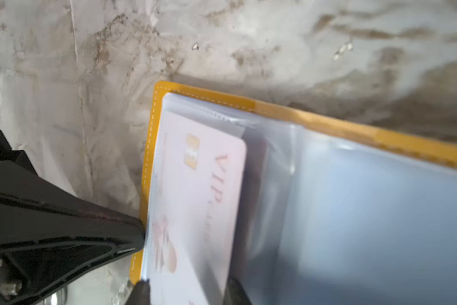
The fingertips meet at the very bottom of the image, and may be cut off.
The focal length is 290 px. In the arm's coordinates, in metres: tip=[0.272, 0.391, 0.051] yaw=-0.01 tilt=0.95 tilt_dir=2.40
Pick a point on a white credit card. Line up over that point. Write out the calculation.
White credit card: pixel (195, 196)
Spot straight below the gripper: (210, 283)
Error right in the picture ~ -0.006 m
Error up in the picture ~ 0.028 m
Picture right, in the arm's axes = (cos(yaw), sin(yaw)) = (cos(-0.01), sin(-0.01)) = (1.000, -0.010)
Picture up, in the arm's axes = (-sin(yaw), cos(yaw)) = (0.010, 1.000)
Move = error right * picture right + error up * picture up = -0.006 * (1.000, -0.010) + 0.028 * (0.010, 1.000) = (-0.006, 0.028) m
Target = tip + move = (0.272, 0.391) + (-0.006, 0.028) = (0.266, 0.419) m
Distance to move = sqrt((-0.006)**2 + 0.028**2) = 0.029 m
Lined up to begin with (within 0.02 m)? 0.029 >= 0.02, so no
